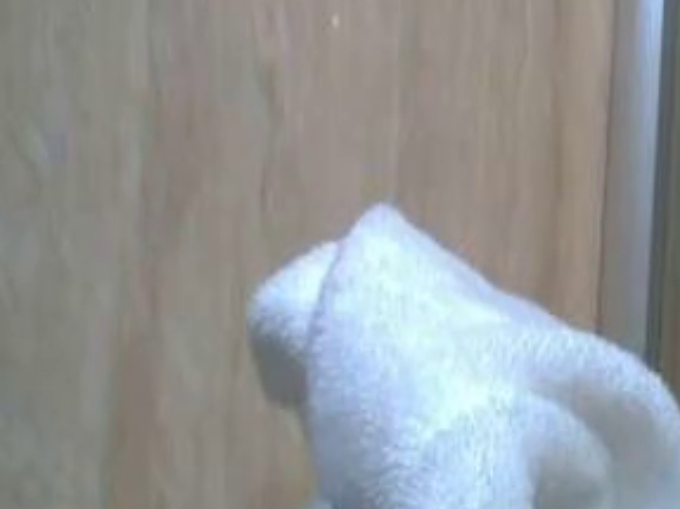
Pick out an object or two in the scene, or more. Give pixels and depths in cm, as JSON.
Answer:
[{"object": "towel", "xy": [460, 446], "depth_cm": 15.9}]

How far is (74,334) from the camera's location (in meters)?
0.300

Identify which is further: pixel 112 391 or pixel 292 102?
pixel 292 102

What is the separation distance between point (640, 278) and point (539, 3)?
7.26 inches

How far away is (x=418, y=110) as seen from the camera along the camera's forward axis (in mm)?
436

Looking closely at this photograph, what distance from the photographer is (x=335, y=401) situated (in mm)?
177

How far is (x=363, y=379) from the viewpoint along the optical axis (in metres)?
0.175

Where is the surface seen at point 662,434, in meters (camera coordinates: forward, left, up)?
(0.178, -0.078, -0.032)

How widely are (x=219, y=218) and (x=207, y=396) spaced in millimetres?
58

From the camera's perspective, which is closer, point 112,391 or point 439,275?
point 439,275

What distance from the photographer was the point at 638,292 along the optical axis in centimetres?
58.4

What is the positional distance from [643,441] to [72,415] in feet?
0.696

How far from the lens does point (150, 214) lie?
0.321m

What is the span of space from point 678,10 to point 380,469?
53.1cm

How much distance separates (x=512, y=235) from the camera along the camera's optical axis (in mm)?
505

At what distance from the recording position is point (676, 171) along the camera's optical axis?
587 millimetres

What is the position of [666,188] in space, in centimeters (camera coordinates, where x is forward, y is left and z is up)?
(58.7, -25.8, 3.9)

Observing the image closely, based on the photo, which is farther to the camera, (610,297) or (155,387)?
(610,297)
